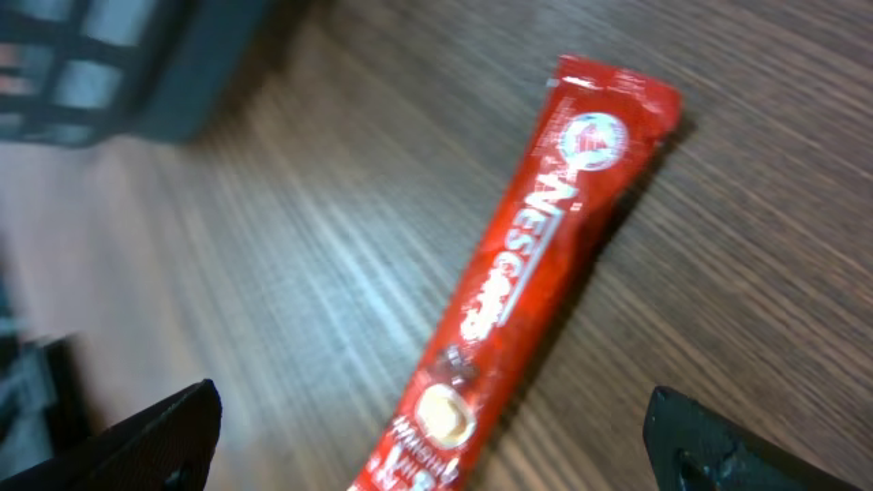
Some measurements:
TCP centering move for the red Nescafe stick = Right 1.7 in, up 2.2 in.
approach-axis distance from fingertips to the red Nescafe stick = 1.5 in.
